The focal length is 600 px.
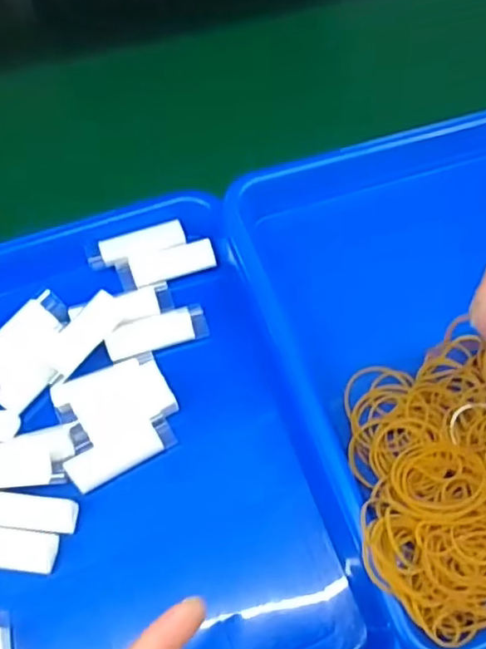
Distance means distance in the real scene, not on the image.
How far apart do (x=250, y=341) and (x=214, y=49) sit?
44.0 centimetres

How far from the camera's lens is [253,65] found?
72.9cm

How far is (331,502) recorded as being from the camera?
1.127 feet

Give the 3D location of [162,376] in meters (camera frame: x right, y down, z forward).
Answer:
(-0.048, 0.035, 0.383)

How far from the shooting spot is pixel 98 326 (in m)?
0.40

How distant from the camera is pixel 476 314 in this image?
261 mm

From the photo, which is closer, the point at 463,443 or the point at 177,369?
the point at 463,443

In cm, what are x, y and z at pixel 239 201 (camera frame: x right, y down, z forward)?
(0.1, -7.5, 42.2)

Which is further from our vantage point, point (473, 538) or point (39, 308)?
point (39, 308)

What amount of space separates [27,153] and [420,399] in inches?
18.52

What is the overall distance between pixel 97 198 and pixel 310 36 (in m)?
0.29

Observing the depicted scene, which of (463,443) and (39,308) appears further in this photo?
(39,308)

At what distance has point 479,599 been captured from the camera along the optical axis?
296mm

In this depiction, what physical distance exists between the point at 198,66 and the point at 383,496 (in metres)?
0.55

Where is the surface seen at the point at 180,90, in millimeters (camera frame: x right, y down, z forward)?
(-60, -239, 721)

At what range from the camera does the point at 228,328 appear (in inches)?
15.85

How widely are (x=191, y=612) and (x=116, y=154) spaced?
571 mm

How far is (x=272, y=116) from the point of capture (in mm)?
753

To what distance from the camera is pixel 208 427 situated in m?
0.38

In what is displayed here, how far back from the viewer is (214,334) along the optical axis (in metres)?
0.40

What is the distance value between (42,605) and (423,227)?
371mm
